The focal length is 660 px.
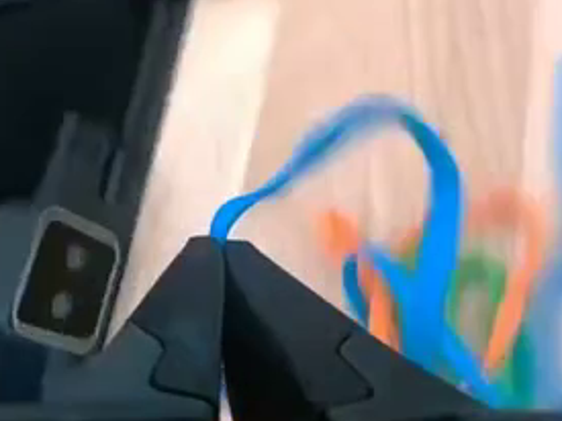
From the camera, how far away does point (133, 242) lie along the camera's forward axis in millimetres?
261

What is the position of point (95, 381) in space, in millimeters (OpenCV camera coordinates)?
(-17, 16, 61)

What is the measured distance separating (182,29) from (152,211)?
0.09 meters

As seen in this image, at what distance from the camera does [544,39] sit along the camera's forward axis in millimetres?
226

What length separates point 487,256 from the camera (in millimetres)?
211

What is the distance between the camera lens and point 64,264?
0.741 feet

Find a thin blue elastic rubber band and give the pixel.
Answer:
(438,240)

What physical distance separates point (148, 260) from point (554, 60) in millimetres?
156

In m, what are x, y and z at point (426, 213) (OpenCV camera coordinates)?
(0.045, 0.000, 0.222)

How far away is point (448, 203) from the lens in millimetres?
221

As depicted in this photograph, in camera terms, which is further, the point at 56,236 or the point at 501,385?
the point at 56,236

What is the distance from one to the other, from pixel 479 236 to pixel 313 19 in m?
0.10

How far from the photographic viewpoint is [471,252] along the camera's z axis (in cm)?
21.2

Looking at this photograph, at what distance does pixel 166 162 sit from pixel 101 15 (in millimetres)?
98

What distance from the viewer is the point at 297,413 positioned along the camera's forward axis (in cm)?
7.1

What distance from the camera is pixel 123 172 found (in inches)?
10.77

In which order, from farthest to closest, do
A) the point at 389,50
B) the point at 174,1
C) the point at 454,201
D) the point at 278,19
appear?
1. the point at 174,1
2. the point at 278,19
3. the point at 389,50
4. the point at 454,201

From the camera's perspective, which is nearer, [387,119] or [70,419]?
[70,419]
